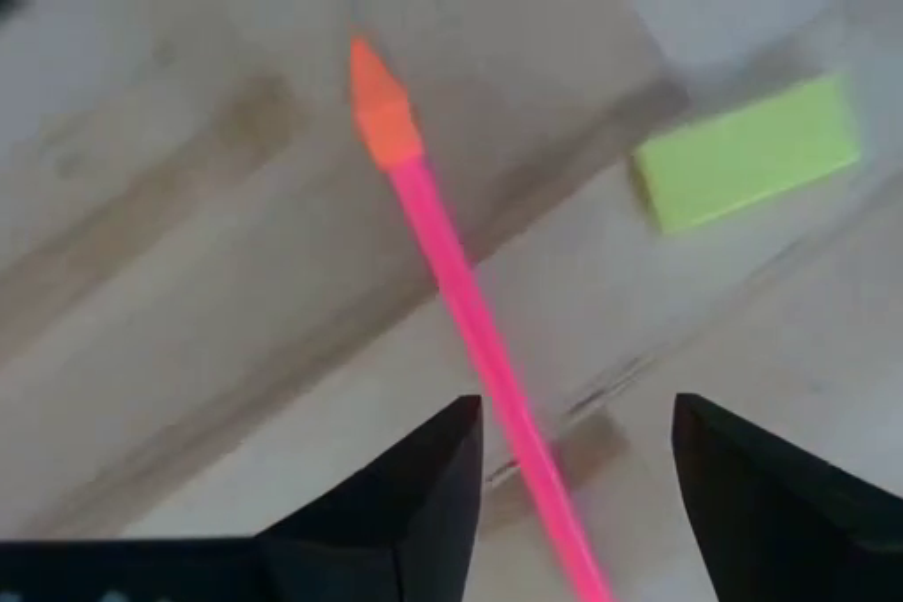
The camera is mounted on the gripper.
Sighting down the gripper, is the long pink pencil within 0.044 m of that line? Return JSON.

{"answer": false}

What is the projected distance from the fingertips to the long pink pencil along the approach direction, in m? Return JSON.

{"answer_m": 0.029}

